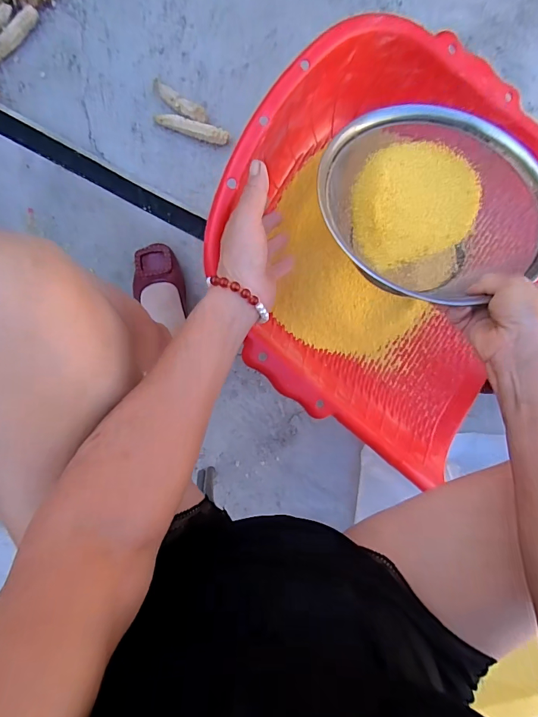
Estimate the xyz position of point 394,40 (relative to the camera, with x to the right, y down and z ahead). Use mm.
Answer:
(140, -353, 434)

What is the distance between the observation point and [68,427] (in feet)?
0.868

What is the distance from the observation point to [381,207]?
45.5 centimetres

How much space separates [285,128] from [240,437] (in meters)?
0.505

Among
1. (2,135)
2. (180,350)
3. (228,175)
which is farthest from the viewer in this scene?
(2,135)

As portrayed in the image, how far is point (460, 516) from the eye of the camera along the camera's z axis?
0.405 meters

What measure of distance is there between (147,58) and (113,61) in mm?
58

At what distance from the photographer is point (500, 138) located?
42.5cm

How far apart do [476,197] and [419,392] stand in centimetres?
27.5

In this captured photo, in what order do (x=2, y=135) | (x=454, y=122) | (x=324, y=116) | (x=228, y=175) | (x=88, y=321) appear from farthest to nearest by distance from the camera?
(x=2, y=135) → (x=324, y=116) → (x=454, y=122) → (x=228, y=175) → (x=88, y=321)

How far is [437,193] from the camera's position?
464 millimetres

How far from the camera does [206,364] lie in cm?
30.0

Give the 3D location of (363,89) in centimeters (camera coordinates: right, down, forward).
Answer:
(12.1, -34.3, 49.8)

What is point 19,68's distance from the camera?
0.662 meters

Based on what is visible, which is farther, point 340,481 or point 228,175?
point 340,481

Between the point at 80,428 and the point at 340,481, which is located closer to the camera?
the point at 80,428

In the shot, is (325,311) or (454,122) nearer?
(454,122)

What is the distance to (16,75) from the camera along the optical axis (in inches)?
26.02

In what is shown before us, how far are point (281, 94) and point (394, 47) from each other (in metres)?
0.159

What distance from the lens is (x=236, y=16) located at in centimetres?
69.4

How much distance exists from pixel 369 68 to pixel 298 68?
13.0 cm

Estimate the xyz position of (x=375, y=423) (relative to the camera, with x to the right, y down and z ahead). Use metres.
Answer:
(0.145, 0.088, 0.531)

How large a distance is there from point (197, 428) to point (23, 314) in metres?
0.137
